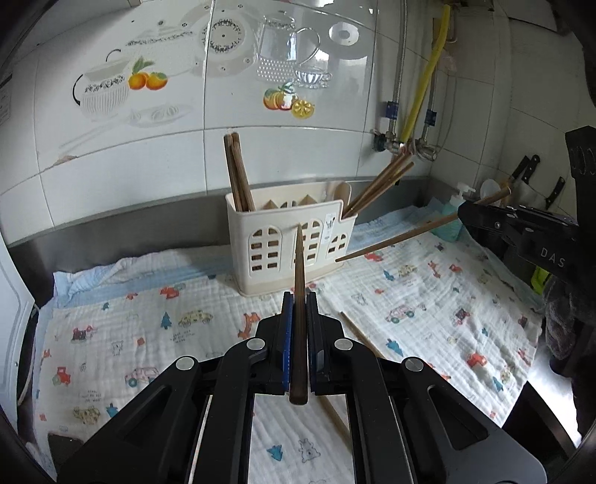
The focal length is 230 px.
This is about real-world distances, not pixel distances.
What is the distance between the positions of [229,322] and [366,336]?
0.187 m

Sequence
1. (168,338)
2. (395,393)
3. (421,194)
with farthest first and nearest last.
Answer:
(421,194) → (168,338) → (395,393)

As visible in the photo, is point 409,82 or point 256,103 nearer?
point 256,103

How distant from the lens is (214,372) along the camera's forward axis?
62 mm

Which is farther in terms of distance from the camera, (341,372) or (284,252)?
(284,252)

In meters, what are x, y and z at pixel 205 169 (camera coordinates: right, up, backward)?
(-0.160, 0.120, -0.351)

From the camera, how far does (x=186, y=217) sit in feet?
1.157

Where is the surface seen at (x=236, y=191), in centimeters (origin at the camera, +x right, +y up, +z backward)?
(-6.6, 5.0, -22.6)

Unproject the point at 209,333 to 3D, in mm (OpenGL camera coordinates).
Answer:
(-120, -121, -267)

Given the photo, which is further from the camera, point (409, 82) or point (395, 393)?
point (409, 82)

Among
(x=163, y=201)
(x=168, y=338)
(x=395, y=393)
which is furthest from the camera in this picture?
(x=163, y=201)

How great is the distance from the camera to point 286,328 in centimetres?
8.4

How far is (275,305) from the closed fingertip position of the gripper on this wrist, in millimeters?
203

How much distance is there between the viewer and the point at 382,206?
1.877ft

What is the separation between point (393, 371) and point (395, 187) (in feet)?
1.881

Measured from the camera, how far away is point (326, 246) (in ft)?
1.141

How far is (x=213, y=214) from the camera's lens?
0.374 meters

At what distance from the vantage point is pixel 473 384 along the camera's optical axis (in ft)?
0.674

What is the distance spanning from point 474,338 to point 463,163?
19.79 inches

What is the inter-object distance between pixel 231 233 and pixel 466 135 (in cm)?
67.2

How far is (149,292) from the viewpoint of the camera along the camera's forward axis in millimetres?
302

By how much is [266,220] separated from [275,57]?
0.926ft

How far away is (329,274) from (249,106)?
31.7 centimetres

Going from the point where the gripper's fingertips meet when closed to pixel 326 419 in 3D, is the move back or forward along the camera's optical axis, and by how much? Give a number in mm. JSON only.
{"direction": "forward", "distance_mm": 59}

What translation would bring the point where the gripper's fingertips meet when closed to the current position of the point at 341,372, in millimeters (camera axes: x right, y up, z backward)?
(13, -7, 67)

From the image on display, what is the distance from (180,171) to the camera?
1.085 ft

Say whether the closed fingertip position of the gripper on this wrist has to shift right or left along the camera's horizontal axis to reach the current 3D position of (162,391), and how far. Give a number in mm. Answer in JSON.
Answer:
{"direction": "left", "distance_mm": 39}
